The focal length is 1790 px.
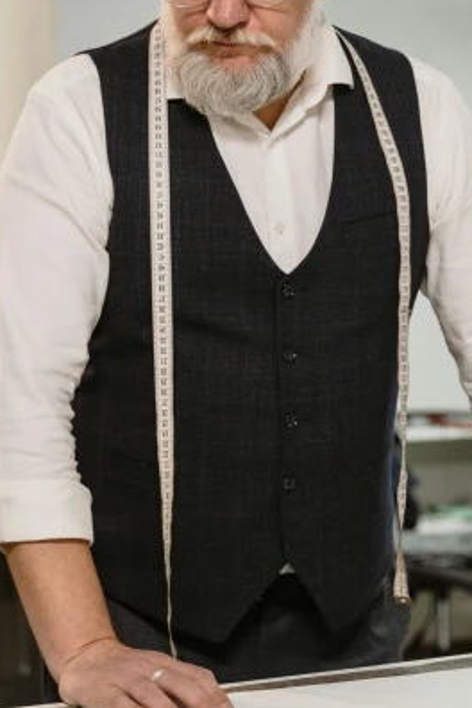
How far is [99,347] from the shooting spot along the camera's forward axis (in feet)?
6.14

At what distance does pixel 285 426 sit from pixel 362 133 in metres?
0.34

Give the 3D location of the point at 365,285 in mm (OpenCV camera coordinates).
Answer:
(139, -74, 1912)

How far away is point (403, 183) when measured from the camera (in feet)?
6.32

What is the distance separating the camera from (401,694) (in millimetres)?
1607

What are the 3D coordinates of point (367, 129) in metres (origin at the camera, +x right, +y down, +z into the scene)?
(0.14, -0.25, 1.95)

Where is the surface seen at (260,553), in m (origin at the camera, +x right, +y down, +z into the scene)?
(0.03, 0.21, 1.87)

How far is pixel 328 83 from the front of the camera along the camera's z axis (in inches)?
76.0

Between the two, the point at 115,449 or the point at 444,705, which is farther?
the point at 115,449

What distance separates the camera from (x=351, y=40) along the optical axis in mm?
2011

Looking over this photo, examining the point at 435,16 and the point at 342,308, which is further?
the point at 435,16

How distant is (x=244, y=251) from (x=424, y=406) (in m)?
5.19

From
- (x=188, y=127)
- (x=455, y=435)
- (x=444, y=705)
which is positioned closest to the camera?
(x=444, y=705)

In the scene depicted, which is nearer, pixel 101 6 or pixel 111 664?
pixel 111 664

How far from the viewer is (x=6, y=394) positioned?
174 cm

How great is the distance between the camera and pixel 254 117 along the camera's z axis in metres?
1.91

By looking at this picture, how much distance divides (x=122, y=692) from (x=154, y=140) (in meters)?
0.60

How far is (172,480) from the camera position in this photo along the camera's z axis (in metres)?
1.86

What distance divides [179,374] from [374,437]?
241 millimetres

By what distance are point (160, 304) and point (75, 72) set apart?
10.3 inches

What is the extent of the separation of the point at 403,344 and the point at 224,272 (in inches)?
9.8

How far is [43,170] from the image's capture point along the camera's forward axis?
181 centimetres

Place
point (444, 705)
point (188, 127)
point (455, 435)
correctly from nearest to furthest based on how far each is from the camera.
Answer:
point (444, 705) → point (188, 127) → point (455, 435)
